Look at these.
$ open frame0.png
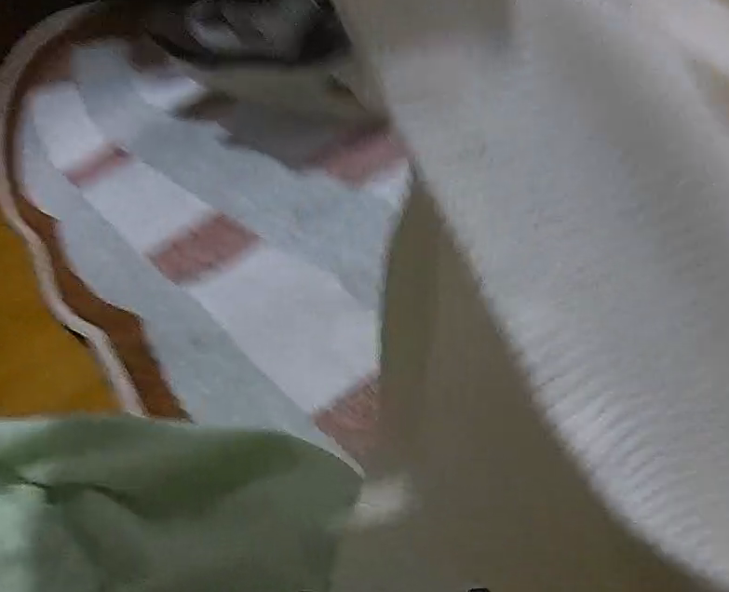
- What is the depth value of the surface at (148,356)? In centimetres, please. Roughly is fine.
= 28
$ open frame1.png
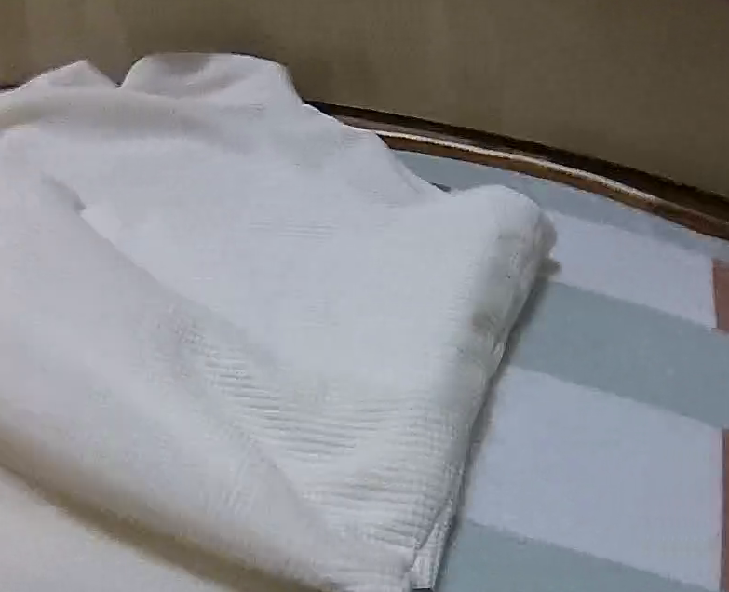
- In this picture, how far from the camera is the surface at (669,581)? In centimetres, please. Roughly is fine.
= 19
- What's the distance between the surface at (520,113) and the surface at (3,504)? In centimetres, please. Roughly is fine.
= 36
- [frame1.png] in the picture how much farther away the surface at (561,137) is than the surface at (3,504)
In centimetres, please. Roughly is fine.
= 25
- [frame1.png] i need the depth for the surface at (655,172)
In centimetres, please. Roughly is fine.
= 41
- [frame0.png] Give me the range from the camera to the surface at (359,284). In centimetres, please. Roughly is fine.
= 28
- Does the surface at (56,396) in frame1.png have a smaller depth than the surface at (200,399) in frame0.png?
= yes
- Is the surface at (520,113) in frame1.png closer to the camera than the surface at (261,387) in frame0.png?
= no
